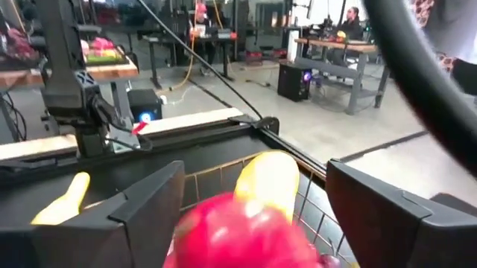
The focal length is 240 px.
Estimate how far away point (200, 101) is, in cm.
344.9
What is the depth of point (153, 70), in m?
4.32
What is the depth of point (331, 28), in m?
3.53
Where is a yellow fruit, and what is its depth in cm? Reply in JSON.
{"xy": [268, 175], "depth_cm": 24.0}
